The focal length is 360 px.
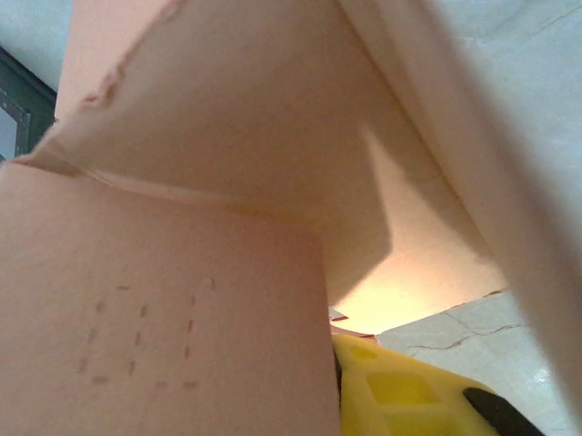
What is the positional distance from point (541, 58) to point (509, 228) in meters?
0.066

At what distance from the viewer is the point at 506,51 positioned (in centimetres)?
14.0

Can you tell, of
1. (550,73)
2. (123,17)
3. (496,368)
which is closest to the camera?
(550,73)

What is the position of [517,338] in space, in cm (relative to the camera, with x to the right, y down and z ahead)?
(10.2, 5.3, 15.7)

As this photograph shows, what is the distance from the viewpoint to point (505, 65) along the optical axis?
14.1cm

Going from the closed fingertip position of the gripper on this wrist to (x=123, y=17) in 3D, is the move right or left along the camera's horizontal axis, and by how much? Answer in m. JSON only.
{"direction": "left", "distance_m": 0.090}

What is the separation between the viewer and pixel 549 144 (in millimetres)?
138

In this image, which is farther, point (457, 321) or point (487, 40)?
point (457, 321)

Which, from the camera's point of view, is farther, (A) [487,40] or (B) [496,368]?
(B) [496,368]

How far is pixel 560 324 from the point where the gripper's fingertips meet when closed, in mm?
125

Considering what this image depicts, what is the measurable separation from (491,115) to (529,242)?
5.4cm

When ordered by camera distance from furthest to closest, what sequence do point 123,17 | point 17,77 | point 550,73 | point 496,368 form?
point 17,77
point 123,17
point 496,368
point 550,73

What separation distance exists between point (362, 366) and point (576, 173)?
124mm

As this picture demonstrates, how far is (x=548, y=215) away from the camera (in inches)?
5.61

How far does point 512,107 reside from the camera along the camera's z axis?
0.467ft

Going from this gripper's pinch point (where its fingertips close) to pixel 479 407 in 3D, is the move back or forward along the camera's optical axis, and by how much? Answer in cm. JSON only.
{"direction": "back", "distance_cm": 3.5}

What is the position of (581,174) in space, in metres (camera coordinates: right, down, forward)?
(0.112, -0.017, 0.135)

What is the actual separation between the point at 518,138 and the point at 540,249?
0.151 ft

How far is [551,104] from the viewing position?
0.136 meters

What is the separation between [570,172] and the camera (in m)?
0.137

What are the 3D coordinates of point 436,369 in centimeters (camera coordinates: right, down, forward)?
(3.0, 3.0, 7.1)

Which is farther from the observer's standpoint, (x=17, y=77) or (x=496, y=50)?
(x=17, y=77)

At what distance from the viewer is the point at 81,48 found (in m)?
0.215

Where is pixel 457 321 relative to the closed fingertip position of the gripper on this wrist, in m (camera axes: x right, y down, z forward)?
(0.080, 0.013, 0.076)

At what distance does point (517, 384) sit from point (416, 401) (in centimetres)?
12.7

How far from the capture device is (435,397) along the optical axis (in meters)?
0.061

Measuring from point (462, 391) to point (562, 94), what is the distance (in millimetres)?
128
